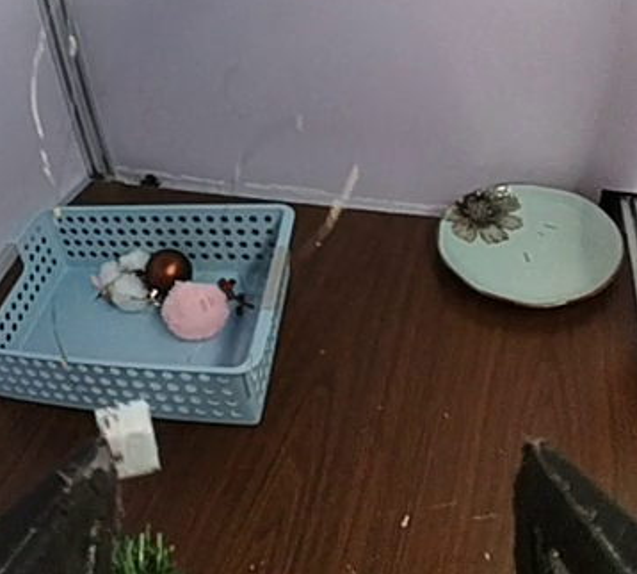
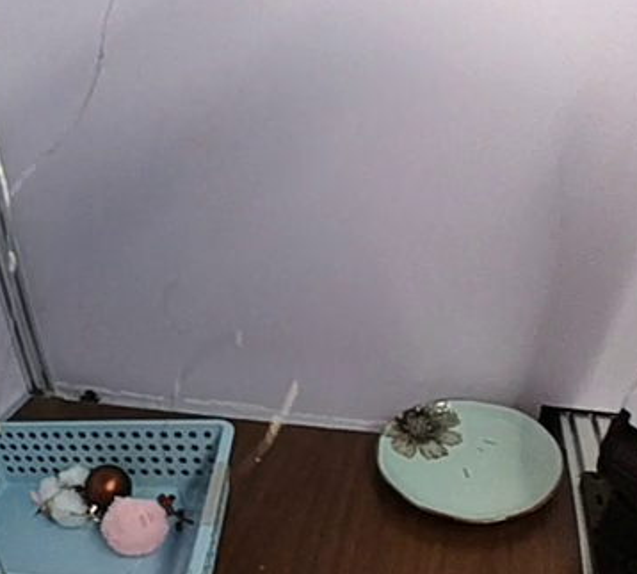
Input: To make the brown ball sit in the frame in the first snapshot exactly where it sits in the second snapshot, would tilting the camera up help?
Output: yes
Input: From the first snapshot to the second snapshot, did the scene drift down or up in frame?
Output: down
